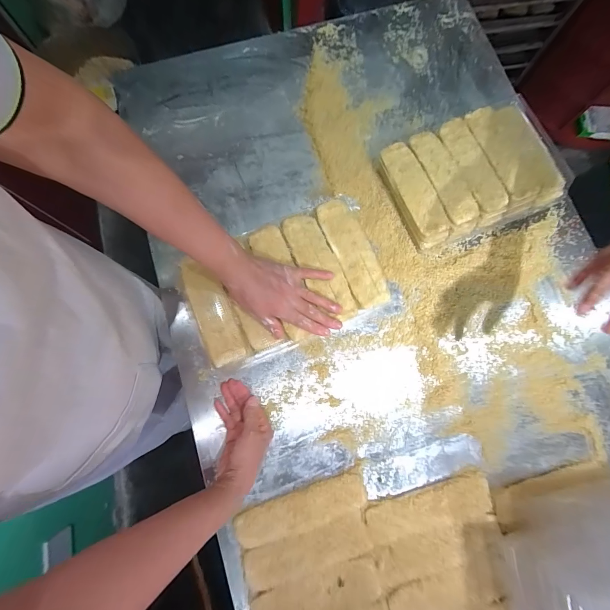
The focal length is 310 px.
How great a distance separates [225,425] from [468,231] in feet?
1.793

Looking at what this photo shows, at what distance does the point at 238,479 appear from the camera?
42.4cm

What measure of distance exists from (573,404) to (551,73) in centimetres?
156.4

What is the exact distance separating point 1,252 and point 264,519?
48.7cm

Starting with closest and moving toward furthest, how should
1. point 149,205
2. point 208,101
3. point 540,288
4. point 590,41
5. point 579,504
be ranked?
point 149,205, point 579,504, point 540,288, point 208,101, point 590,41

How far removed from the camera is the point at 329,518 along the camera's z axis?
493mm

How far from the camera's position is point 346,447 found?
1.714 ft

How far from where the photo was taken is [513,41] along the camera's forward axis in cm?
121.0

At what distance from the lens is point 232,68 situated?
2.210 ft

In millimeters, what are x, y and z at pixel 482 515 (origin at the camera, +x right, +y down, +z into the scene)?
(279, 331, 494)

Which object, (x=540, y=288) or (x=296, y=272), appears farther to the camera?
(x=540, y=288)

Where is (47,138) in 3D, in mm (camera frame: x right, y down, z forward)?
(-223, -144, 272)

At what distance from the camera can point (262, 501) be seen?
0.500 m

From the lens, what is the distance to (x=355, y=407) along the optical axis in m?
0.535

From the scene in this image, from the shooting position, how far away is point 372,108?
0.654 metres

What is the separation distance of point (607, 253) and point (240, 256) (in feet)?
1.345

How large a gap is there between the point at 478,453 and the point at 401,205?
44.8 centimetres

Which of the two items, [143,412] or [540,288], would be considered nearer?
[143,412]

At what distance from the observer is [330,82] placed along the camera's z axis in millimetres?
670

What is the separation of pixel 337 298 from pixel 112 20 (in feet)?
5.257

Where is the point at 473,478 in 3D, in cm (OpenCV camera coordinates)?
(27.2, 28.1, 50.9)

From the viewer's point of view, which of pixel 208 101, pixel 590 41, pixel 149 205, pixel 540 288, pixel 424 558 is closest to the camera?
pixel 149 205

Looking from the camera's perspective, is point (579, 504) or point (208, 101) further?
point (208, 101)
